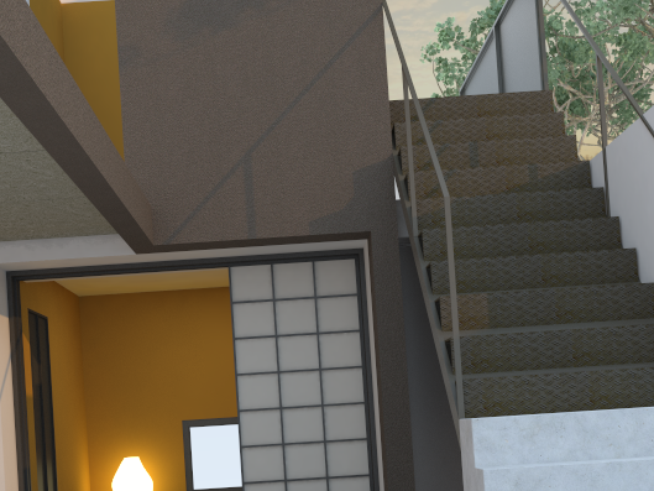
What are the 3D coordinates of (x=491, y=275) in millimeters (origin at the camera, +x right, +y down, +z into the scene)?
(883, 165, 5953)

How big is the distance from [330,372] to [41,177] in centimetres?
287

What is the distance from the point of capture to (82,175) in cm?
514

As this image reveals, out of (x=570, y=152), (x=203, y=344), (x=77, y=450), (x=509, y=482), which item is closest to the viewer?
(x=509, y=482)

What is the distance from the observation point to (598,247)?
6255 millimetres

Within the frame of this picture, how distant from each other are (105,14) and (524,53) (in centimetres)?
448

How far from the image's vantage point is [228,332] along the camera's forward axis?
10.5 metres

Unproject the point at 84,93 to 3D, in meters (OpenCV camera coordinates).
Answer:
(-2.37, -1.47, 10.85)

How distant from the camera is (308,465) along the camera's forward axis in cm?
770

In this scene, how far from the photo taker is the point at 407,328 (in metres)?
7.52

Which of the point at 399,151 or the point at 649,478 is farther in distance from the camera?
the point at 399,151

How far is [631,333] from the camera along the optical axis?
5415mm

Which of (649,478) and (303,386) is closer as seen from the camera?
(649,478)

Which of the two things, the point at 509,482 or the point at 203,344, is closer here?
the point at 509,482

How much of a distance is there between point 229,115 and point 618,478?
3787mm

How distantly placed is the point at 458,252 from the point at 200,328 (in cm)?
478

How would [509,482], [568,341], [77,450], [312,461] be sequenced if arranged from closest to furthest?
[509,482], [568,341], [312,461], [77,450]

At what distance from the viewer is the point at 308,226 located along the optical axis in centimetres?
719

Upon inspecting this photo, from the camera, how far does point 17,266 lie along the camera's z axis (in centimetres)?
757

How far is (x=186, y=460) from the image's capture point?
1031cm

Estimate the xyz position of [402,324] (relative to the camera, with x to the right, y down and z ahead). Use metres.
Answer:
(0.49, 0.51, 7.11)

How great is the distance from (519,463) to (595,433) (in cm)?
35

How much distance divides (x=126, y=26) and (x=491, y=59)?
11.8 feet
